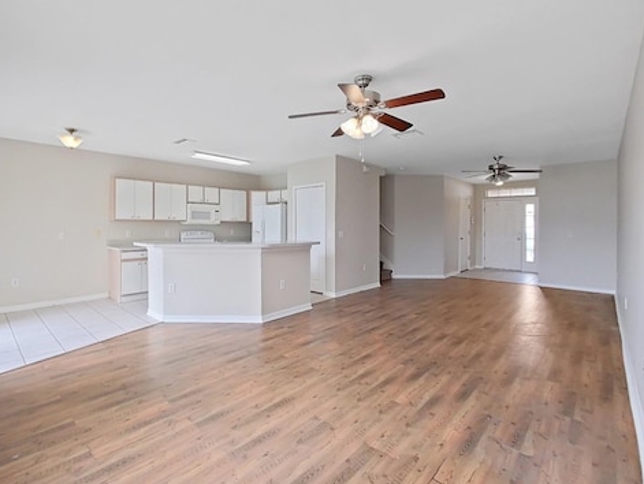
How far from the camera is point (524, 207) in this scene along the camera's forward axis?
1035cm

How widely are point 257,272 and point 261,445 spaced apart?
9.02ft

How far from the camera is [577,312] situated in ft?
19.6

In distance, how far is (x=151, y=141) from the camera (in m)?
5.08

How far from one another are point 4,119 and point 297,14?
4091 mm

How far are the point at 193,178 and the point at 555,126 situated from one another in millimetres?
6138

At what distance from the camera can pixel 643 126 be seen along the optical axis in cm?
285

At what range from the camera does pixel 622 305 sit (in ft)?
16.7

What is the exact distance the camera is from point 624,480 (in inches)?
85.5

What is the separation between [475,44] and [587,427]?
8.75 feet

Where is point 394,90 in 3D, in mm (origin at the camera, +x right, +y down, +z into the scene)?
(649, -1428, 3444)

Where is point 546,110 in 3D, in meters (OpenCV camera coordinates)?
(2.36, -1.43, 4.16)

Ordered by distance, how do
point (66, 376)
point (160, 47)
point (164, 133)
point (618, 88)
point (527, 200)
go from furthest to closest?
1. point (527, 200)
2. point (164, 133)
3. point (618, 88)
4. point (66, 376)
5. point (160, 47)

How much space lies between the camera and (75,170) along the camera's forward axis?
5498 millimetres

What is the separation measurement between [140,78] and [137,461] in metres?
2.87

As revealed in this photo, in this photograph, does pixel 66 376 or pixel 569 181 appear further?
pixel 569 181

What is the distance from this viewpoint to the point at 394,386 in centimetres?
313

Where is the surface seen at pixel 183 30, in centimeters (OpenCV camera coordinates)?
(-92, -140, 222)

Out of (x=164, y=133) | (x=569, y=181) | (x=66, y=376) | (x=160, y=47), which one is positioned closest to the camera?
(x=160, y=47)

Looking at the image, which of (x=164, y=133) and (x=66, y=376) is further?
(x=164, y=133)

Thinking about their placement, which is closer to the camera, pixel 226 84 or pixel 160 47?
pixel 160 47

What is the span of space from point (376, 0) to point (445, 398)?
278 centimetres

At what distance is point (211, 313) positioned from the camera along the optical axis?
4.75 metres
